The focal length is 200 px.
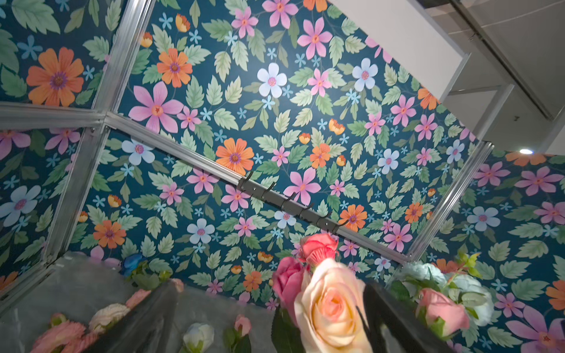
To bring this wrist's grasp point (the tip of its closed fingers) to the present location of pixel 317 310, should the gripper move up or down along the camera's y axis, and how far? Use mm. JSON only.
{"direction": "down", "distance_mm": 55}

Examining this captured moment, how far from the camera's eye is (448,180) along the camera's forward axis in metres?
0.825

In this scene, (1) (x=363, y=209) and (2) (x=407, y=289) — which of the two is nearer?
(2) (x=407, y=289)

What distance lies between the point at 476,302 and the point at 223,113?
2.193 ft

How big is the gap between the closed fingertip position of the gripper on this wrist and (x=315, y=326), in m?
0.100

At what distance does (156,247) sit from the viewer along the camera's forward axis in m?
0.641

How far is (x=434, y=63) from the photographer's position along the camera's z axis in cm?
79.1

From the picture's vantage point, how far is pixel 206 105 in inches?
22.59

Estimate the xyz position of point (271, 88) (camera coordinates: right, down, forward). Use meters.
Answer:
(-0.005, -0.252, 0.594)

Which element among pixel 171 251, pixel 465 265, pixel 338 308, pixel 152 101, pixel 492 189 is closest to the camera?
pixel 338 308

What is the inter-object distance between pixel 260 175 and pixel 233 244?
0.249 m

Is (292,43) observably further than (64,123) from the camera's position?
Yes

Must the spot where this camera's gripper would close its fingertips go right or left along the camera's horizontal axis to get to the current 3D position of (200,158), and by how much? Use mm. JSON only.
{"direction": "left", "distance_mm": 218}

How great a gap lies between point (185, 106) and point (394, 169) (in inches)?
29.86

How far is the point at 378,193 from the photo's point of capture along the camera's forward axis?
2.514 ft

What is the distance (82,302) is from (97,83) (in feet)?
1.640

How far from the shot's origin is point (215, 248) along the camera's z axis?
68.5cm

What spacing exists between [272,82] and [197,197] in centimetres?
41.1

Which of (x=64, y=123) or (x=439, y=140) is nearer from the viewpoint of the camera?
(x=64, y=123)

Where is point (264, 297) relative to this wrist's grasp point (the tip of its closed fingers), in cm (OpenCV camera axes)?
(-3.2, 38.9, 67.6)

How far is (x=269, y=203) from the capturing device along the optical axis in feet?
2.250

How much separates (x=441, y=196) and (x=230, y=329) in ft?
3.116

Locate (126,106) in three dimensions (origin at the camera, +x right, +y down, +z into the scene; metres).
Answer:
(-0.400, -0.183, 0.539)

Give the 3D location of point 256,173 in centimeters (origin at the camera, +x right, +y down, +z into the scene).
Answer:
(-5.6, -1.3, 65.1)

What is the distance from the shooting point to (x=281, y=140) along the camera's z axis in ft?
2.092

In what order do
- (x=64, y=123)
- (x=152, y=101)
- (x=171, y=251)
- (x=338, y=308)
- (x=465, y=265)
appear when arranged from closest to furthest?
(x=338, y=308) → (x=465, y=265) → (x=64, y=123) → (x=152, y=101) → (x=171, y=251)

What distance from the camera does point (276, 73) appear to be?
58.6 centimetres
